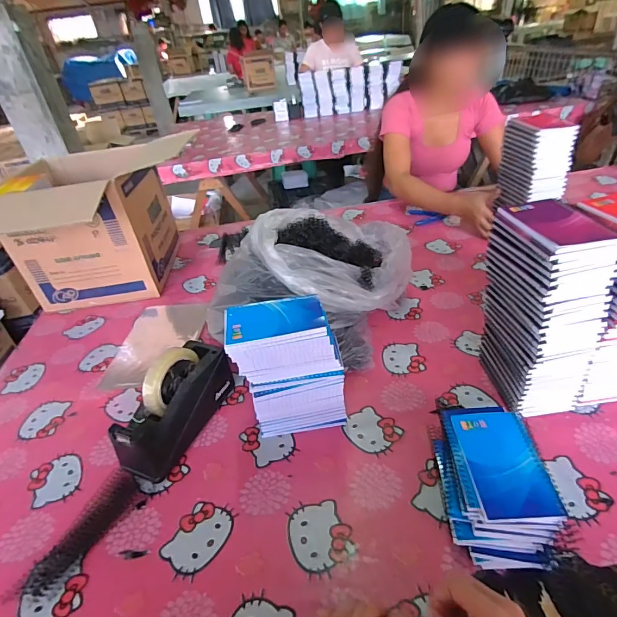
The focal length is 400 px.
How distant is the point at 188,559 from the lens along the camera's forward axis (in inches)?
19.70

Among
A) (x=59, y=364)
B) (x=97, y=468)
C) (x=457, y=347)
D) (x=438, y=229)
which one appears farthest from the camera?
(x=438, y=229)

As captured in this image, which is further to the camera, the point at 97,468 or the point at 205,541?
the point at 97,468

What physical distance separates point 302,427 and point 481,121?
3.972 ft

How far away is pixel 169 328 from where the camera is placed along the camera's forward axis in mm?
991

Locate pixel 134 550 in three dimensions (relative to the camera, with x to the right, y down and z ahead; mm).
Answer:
(-224, 311, 521)

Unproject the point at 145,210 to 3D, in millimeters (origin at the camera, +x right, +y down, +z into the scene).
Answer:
(-399, -242, 977)

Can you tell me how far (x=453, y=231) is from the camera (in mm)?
1126

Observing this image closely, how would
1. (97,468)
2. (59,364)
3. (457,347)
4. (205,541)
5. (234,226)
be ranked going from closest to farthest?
(205,541) < (97,468) < (457,347) < (59,364) < (234,226)

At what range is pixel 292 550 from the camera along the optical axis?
49.3 centimetres

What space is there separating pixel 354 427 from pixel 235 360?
226 mm

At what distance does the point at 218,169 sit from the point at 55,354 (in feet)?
5.24

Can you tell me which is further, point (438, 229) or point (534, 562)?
point (438, 229)

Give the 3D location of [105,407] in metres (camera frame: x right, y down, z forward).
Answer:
(-0.368, 0.179, 0.729)

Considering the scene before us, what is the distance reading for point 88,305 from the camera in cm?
101.7

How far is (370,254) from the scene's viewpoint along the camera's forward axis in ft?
2.87

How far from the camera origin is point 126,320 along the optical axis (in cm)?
94.2

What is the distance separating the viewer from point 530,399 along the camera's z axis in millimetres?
572

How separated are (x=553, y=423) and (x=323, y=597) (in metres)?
0.41

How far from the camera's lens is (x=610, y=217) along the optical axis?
0.49m

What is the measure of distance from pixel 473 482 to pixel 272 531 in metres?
0.26

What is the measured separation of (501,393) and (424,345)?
0.16 metres

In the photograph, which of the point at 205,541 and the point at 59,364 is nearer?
the point at 205,541
